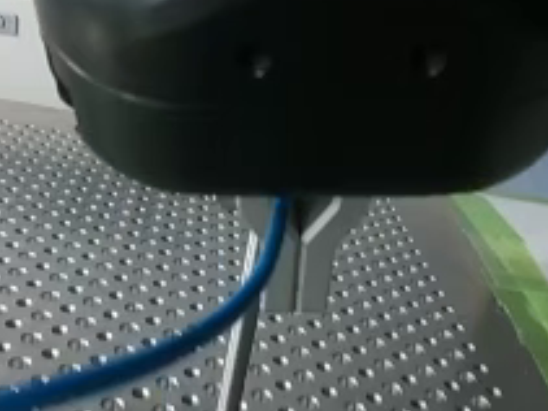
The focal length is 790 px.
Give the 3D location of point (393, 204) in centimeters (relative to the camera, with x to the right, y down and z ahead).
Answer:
(9.0, -0.1, 60.2)

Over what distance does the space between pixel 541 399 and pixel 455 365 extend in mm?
41

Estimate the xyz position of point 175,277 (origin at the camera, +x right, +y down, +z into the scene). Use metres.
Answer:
(-0.053, 0.038, 0.418)

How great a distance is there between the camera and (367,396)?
1.124 feet

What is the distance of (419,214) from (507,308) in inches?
5.68

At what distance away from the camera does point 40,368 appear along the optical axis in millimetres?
313

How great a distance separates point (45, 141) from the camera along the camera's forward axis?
58.6 centimetres

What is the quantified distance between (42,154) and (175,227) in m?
0.143

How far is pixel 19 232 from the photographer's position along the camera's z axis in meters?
0.434

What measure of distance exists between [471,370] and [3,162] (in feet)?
1.093

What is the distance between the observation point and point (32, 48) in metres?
1.108

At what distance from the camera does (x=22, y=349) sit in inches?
12.69

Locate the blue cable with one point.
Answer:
(68, 391)

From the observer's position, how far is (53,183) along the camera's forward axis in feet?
1.680

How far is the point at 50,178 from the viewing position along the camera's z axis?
0.518 metres
